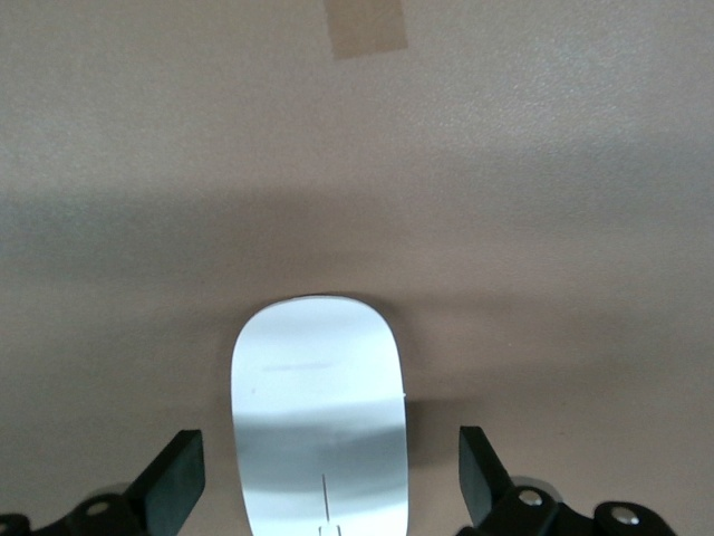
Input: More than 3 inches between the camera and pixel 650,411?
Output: yes
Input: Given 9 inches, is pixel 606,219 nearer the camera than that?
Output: yes
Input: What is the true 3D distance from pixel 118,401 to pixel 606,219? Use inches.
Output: 7.4
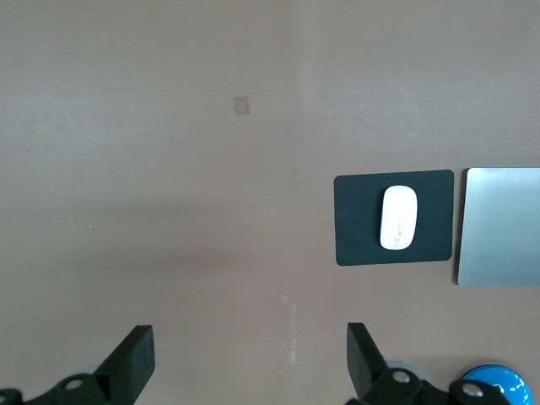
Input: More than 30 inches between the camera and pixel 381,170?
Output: no
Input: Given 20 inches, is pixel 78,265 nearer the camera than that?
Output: no
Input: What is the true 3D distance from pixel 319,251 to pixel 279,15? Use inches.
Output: 15.7
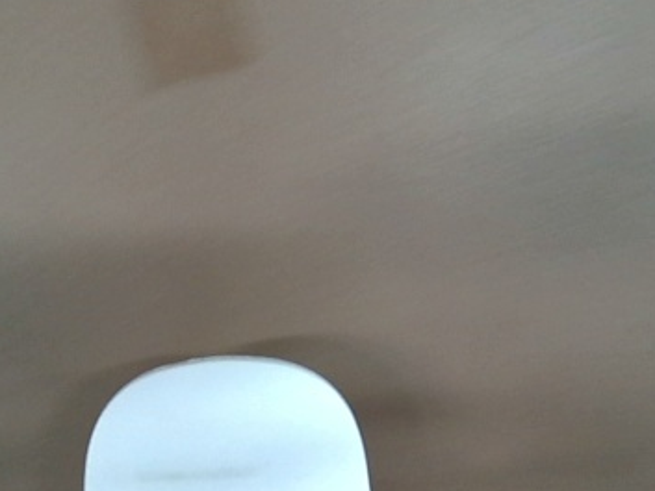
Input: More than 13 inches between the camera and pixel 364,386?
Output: no
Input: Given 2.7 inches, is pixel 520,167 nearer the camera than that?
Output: no
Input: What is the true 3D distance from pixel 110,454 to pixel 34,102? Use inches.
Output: 3.0
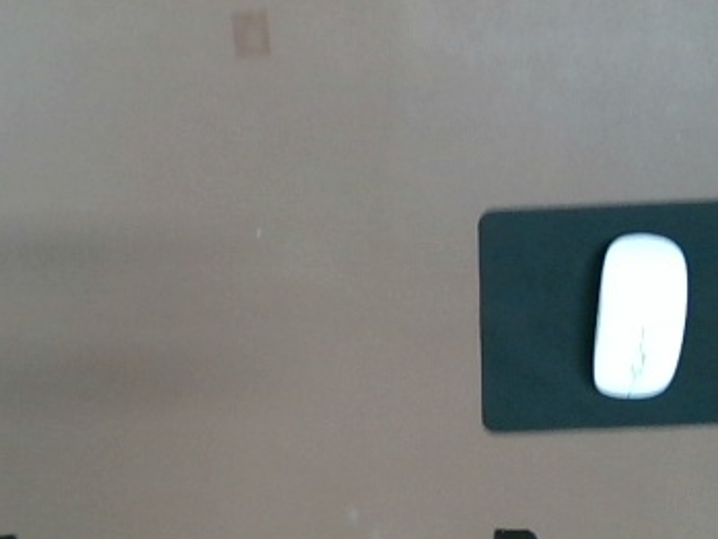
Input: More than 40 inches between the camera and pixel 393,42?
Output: no
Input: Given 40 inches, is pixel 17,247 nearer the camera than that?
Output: yes
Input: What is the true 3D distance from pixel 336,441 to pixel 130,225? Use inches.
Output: 8.4
